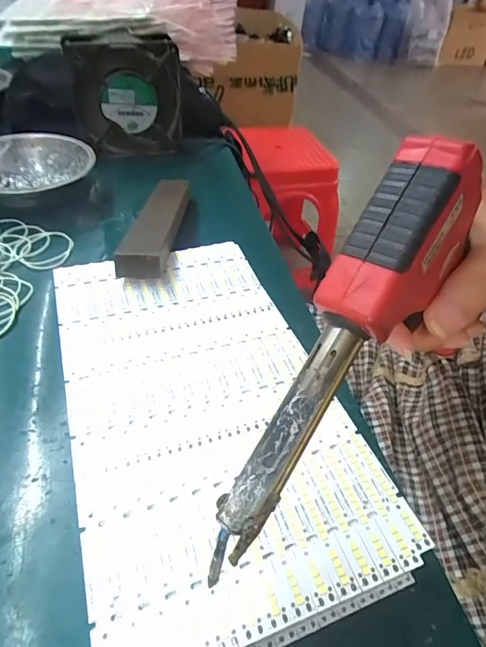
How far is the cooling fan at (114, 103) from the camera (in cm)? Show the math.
Endpoints: (73, 95), (180, 95)
Actual size ≈ 12.3 cm
Size in pixels = 180 − 73 = 107 px
Focal length ≈ 420 px
Distance from the camera = focal length × actual size ÷ size in pixels = 420 × 12.3 ÷ 107 = 48.3 cm
